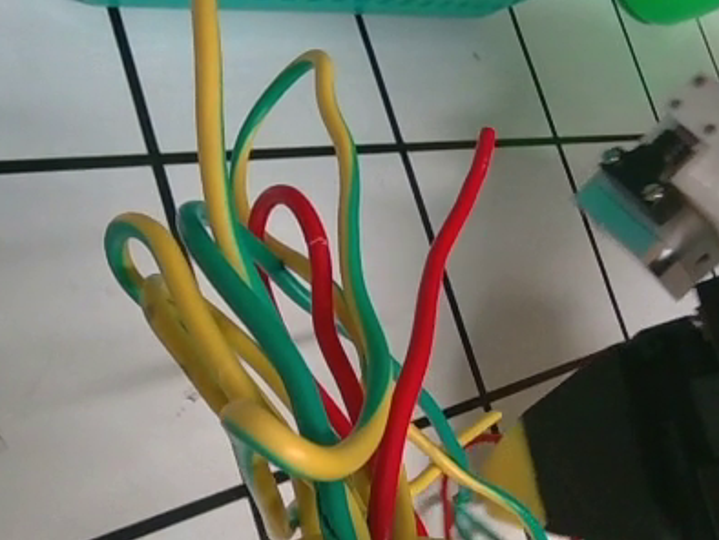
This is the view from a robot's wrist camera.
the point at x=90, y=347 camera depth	188 mm
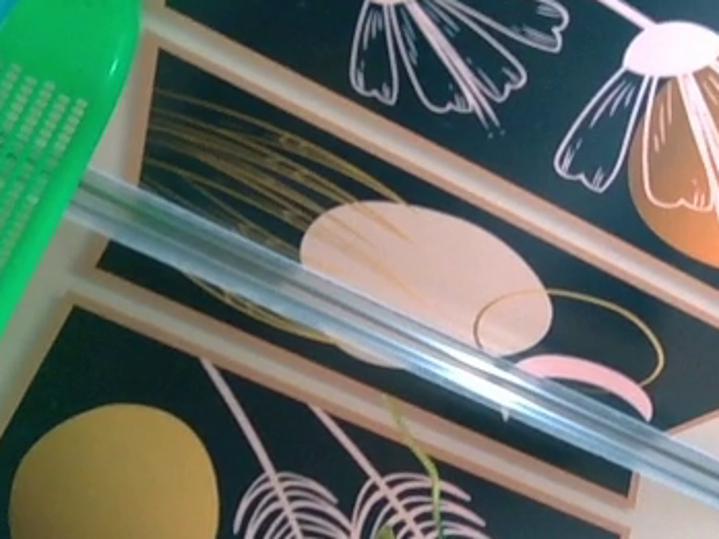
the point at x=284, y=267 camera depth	829 mm
